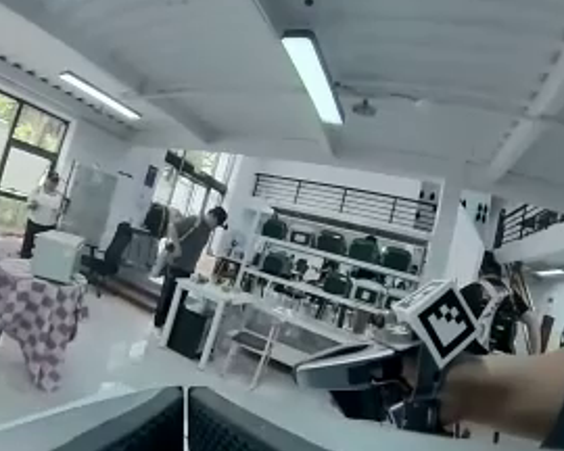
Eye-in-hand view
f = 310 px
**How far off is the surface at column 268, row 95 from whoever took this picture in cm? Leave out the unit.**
352

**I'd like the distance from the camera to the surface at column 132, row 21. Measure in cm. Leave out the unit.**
244

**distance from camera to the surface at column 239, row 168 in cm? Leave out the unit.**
583

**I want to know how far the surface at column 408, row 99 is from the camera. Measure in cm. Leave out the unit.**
281

